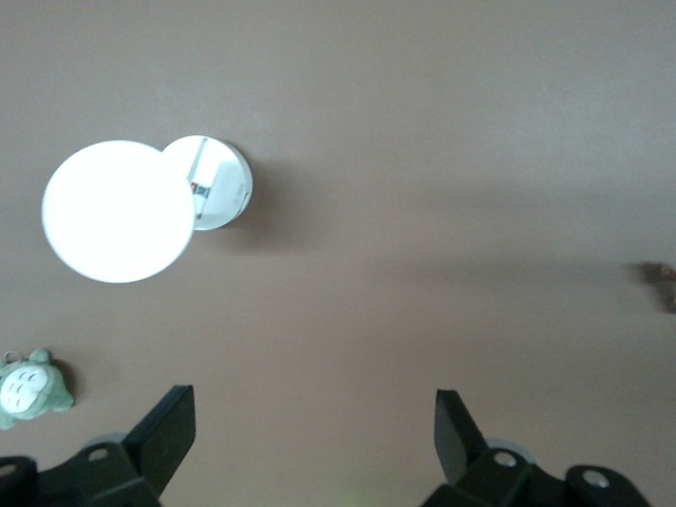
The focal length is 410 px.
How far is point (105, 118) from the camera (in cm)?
52.8
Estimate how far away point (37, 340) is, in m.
0.603
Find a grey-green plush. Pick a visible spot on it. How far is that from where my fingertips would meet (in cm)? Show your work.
Where the fingertips would meet: pixel (315, 412), depth ≈ 16.4 cm
Grey-green plush: pixel (32, 386), depth ≈ 56.3 cm
Ahead = object depth − fingertip depth = 56.3 − 16.4 = 39.9 cm
Right of the fingertips ≈ -41.8 cm
Down from the fingertips ≈ 11.5 cm
Straight-line distance = √(ahead² + right² + down²) = √(39.9² + (-41.8)² + 11.5²) = 58.9 cm
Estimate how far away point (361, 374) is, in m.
0.603
